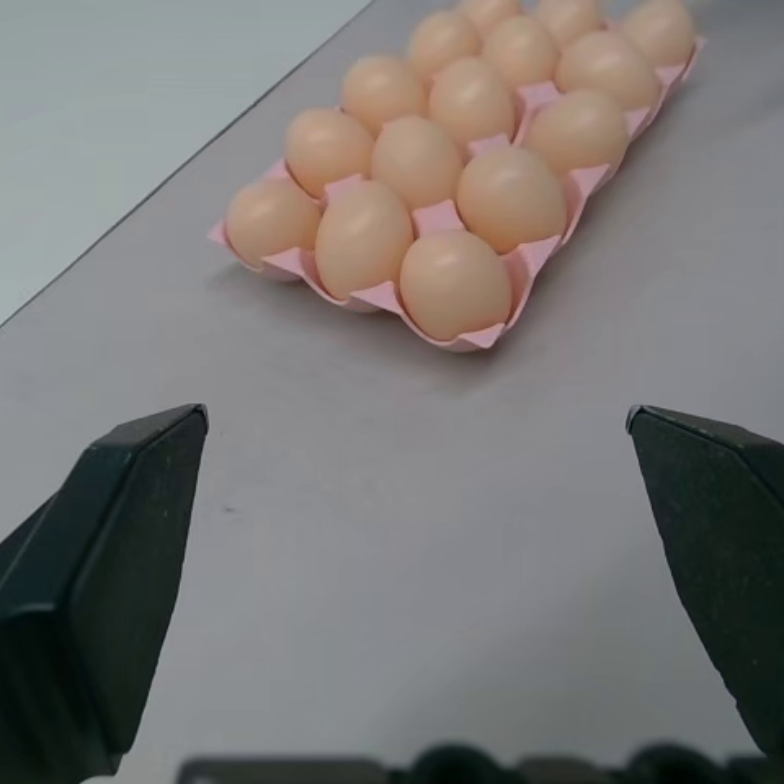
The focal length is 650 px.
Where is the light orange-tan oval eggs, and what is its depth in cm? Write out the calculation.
Location: (454, 281)
Endpoints: (403, 299), (505, 264)
Span in pixels = √((505 - 403)² + (299 - 264)²) = 108 px
Actual span ≈ 3.8 cm
Depth = focal length · actual span / span in pixels = 650 · 3.8 / 108 = 22.9 cm
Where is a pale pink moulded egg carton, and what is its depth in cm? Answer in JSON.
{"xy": [528, 257], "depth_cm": 22.9}
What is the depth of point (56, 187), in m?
0.36
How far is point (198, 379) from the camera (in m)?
0.25
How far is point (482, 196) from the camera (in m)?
0.24
